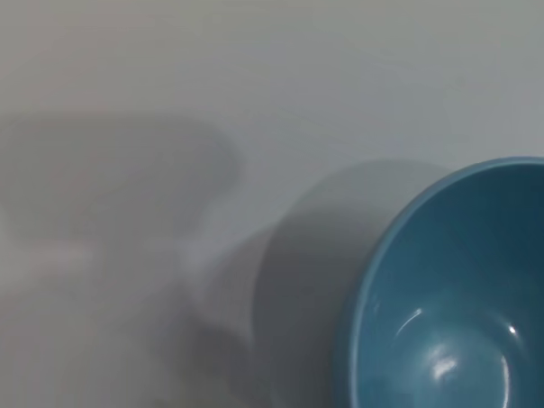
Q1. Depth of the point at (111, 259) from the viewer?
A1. 20.2 cm

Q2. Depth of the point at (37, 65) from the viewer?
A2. 21.9 cm

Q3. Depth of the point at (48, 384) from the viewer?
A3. 18.5 cm

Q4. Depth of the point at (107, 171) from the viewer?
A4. 21.2 cm

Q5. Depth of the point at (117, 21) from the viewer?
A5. 23.3 cm

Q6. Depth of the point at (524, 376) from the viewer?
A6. 21.5 cm

